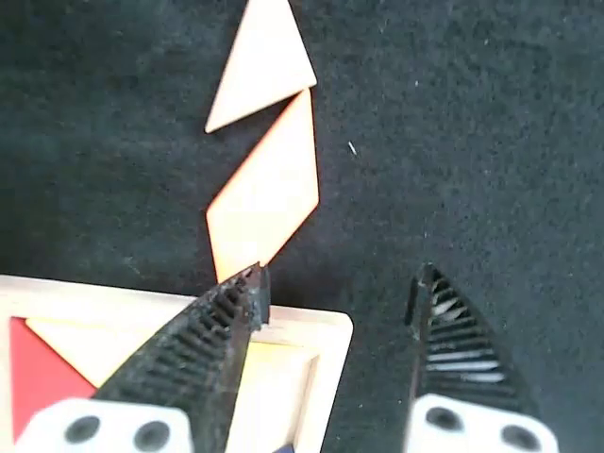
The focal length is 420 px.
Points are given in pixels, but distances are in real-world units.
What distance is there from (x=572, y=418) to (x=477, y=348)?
141 mm

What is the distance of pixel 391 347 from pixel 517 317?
0.05m

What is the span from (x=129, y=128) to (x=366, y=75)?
70 mm

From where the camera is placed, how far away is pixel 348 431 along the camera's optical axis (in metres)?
0.17

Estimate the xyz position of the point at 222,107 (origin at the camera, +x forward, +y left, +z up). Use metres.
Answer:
(0.122, 0.026, 0.034)

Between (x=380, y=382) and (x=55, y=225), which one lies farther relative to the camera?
(x=380, y=382)

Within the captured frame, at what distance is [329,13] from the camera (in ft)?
0.39

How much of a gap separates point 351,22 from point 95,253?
103 millimetres

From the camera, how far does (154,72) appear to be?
0.12 metres

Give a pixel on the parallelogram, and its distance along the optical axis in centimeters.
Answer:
(268, 193), 13.3 centimeters

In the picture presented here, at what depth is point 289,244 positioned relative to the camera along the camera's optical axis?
141 mm

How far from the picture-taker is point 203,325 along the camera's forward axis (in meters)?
0.10

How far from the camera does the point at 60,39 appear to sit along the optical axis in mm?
111

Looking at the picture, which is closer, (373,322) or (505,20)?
(505,20)

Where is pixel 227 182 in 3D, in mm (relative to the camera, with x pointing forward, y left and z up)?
(131, 26, 14)

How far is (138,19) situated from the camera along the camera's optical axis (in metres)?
0.11

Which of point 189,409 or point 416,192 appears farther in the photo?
point 416,192

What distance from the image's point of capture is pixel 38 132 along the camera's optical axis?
0.389 ft
